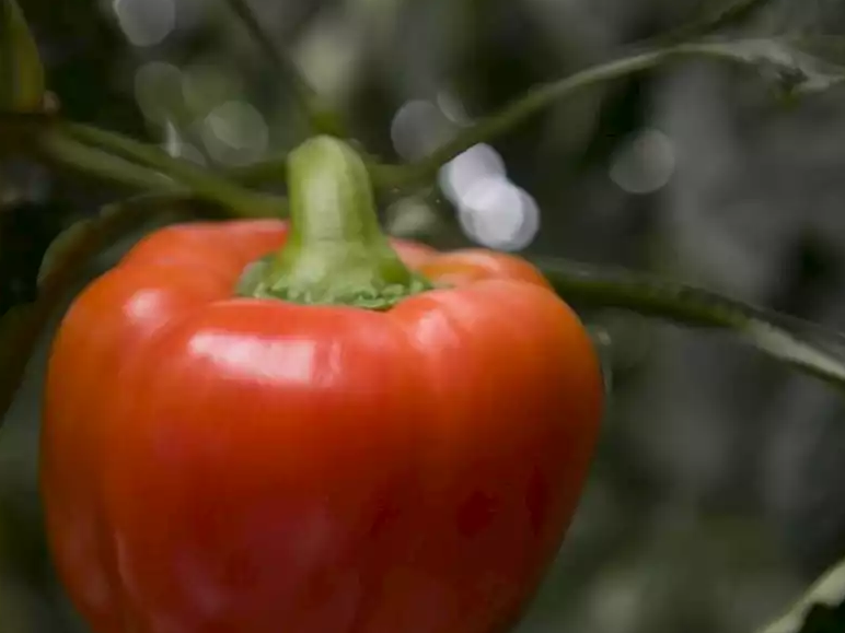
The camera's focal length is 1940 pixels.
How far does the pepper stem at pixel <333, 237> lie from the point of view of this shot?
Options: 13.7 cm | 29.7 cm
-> 29.7 cm
